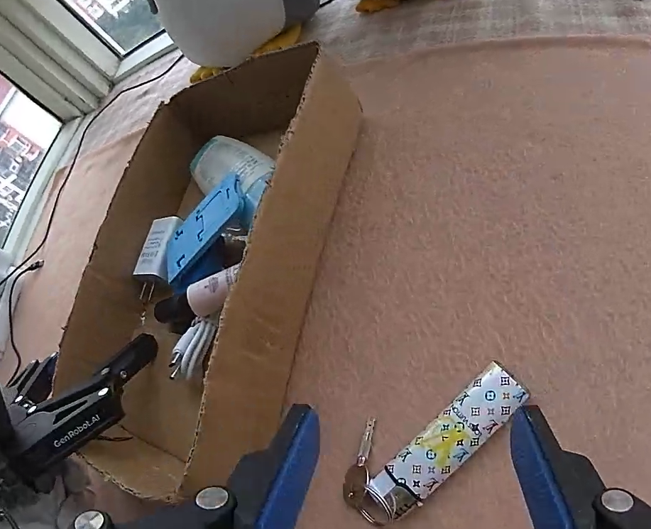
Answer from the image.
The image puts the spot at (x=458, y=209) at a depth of 22 cm.
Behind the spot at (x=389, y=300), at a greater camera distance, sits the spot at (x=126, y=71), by 42 cm.
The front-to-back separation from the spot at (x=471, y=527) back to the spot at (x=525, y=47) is 9 cm.
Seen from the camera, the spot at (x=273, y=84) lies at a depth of 28 cm.
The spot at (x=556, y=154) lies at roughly 20 cm from the camera.
